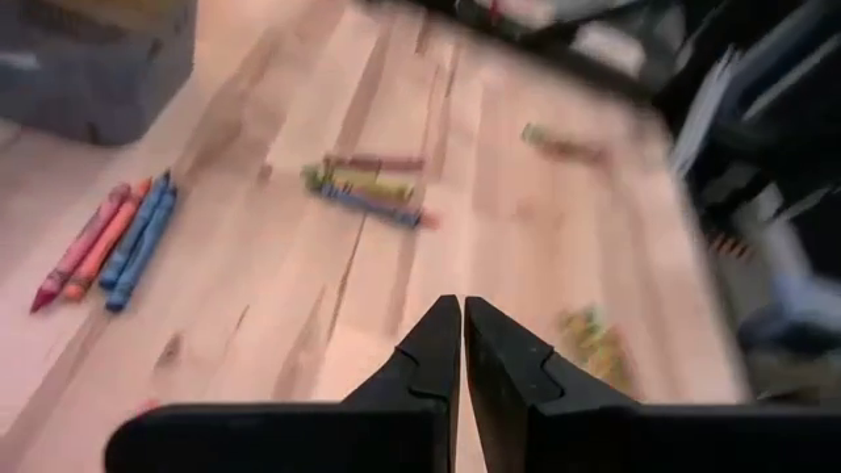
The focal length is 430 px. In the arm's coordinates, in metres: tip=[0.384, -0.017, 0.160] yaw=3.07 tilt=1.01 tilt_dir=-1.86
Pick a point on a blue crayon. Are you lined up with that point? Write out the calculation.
Blue crayon: at (112, 270)
Going straight down, the gripper lands at: (344, 441)
Gap right in the picture ≈ -0.145 m
Gap up in the picture ≈ 0.079 m
Picture right, in the arm's axes = (cos(yaw), sin(yaw)) = (cos(3.07), sin(3.07)) = (-0.997, 0.072)
Picture up, in the arm's axes = (-sin(yaw), cos(yaw)) = (-0.072, -0.997)
Move = gap right · picture right + gap up · picture up = -0.145 · (-0.997, 0.072) + 0.079 · (-0.072, -0.997) = (0.139, -0.089) m
Goal = tip + move = (0.384, -0.017) + (0.139, -0.089) = (0.523, -0.106) m
Distance to move = √(0.139² + (-0.089)²) = 0.165 m
Lined up (within 0.02 m)? 0.165 ≥ 0.02, so no
